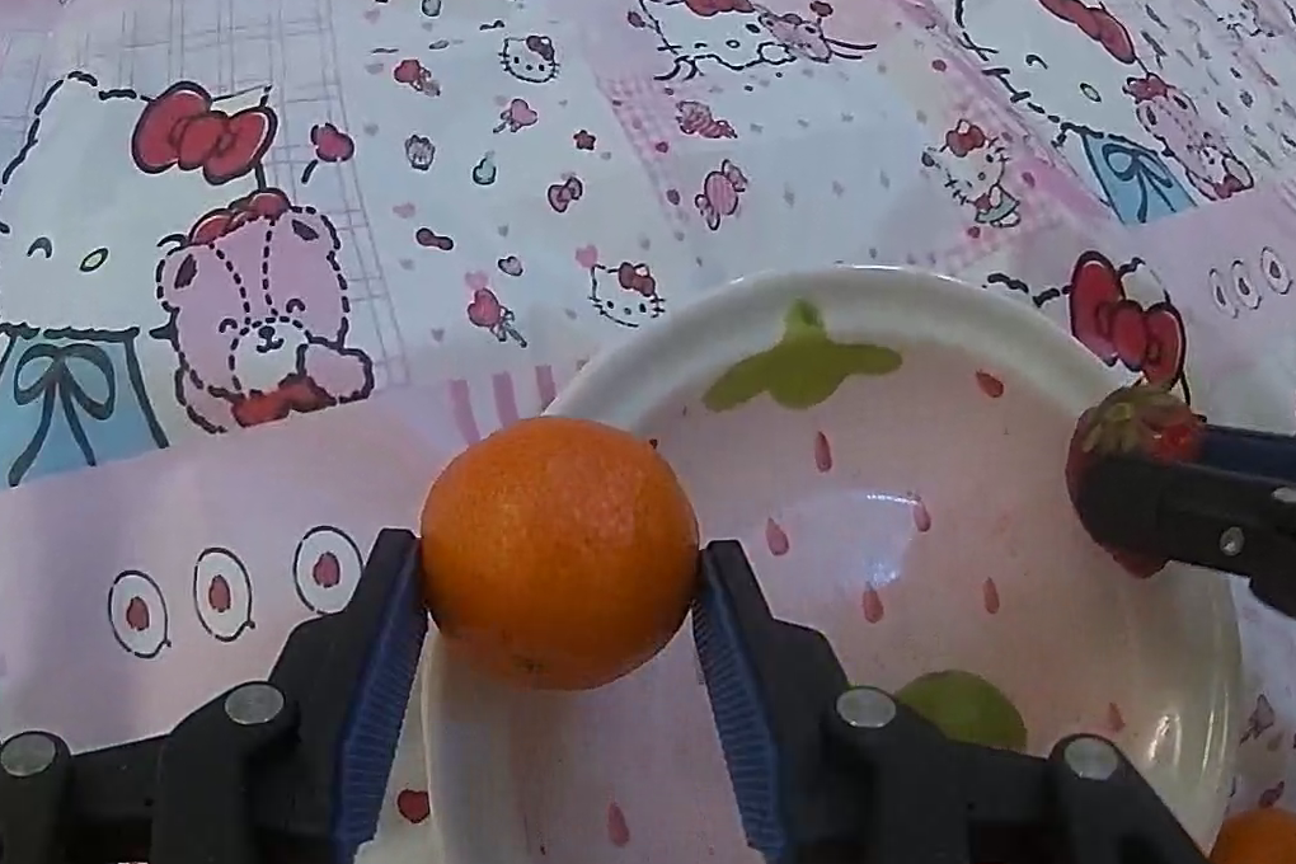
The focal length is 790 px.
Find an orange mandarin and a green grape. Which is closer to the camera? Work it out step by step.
Orange mandarin: pixel (558, 550), depth ≈ 10.1 cm
Green grape: pixel (963, 708), depth ≈ 13.4 cm
Comparison: 10.1 < 13.4
Closer to the camera: orange mandarin
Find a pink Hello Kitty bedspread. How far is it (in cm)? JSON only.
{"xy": [296, 51], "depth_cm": 21.0}
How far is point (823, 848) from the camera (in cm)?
6.2
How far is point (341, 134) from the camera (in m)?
0.195
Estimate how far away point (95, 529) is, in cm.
14.1
